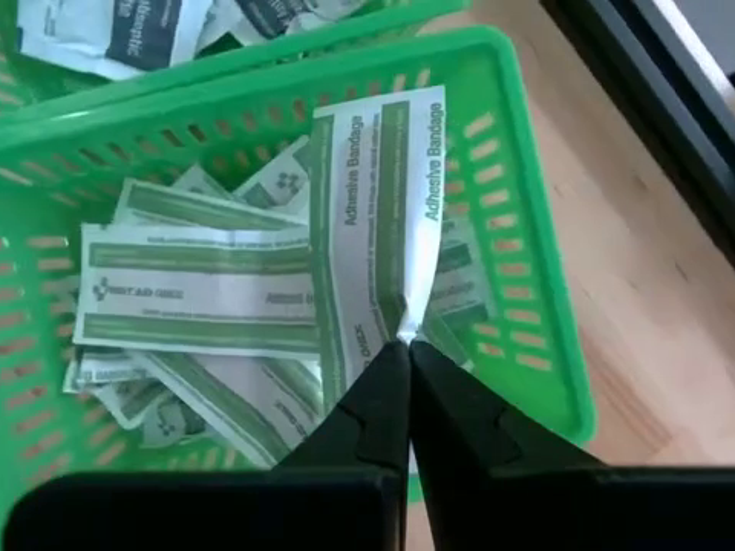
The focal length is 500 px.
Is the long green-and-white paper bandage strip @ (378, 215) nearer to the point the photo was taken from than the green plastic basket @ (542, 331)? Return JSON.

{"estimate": true}

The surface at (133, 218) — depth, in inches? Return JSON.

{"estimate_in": 5.4}

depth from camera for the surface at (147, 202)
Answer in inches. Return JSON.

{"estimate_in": 5.4}

